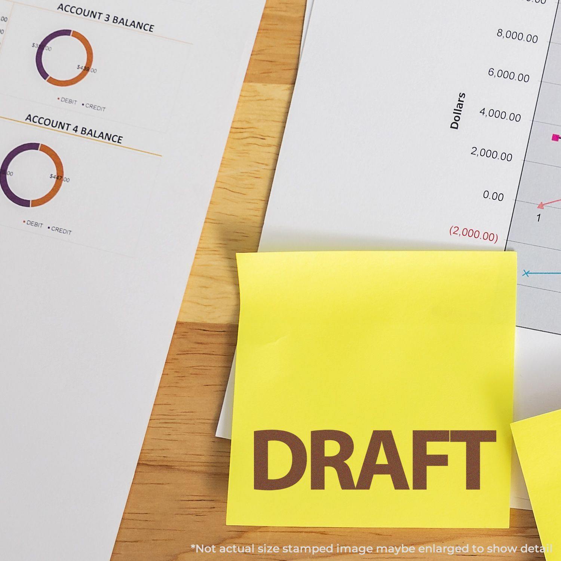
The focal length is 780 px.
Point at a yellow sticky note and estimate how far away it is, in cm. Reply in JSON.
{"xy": [372, 390], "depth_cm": 20.9}
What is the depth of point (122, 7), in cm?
21.6
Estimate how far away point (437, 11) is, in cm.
21.1
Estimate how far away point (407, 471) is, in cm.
20.7
